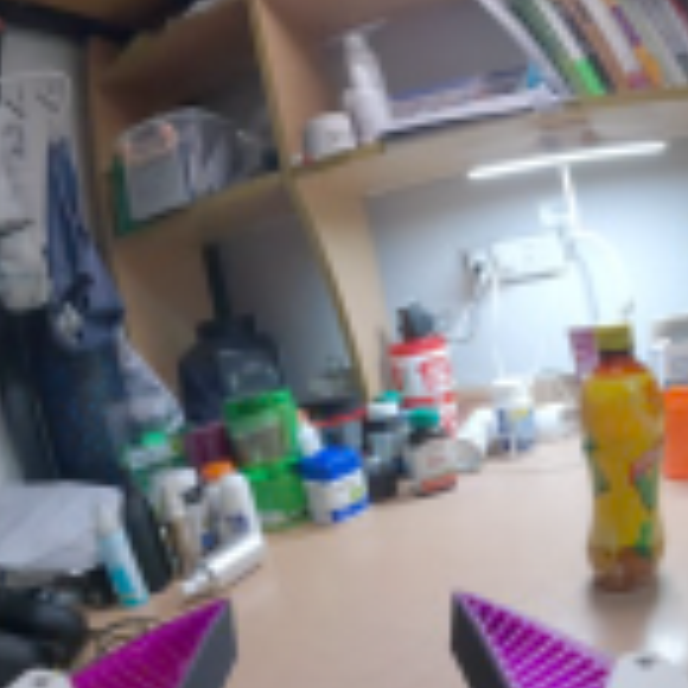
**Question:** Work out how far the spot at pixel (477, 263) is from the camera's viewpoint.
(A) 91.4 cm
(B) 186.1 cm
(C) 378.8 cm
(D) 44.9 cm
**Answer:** (A)

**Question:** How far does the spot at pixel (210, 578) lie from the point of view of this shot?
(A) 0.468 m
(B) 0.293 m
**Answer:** (A)

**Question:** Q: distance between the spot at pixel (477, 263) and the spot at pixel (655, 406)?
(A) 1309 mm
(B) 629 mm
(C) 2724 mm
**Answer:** (B)

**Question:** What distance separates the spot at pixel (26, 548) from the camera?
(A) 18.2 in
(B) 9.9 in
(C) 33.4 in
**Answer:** (A)

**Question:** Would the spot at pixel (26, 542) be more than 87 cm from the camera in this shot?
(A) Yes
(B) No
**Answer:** (B)

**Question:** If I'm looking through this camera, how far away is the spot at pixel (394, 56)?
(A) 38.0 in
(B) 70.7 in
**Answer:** (A)

